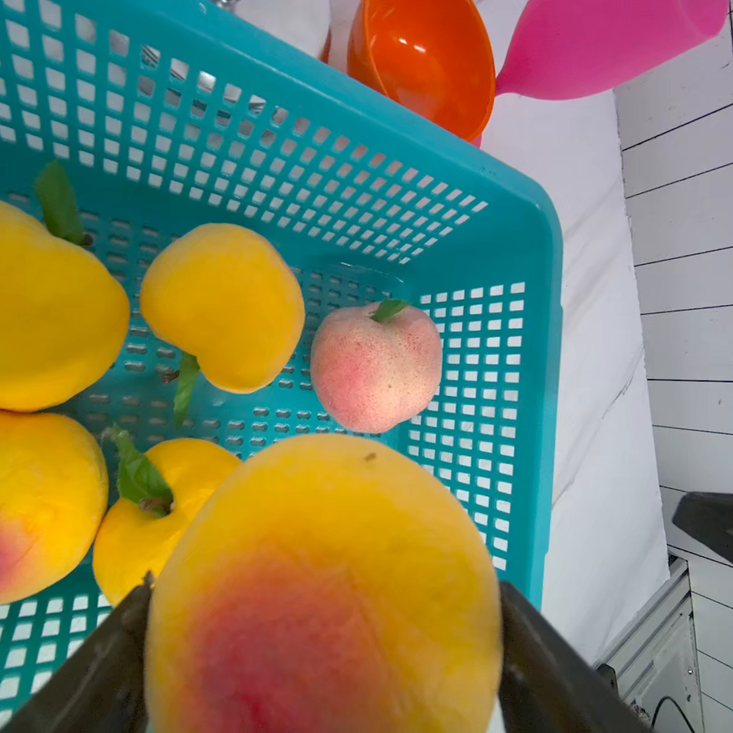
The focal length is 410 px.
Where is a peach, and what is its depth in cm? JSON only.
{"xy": [325, 619], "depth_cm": 6.3}
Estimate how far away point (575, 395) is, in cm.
42.5
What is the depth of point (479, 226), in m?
0.250
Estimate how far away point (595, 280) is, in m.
0.447
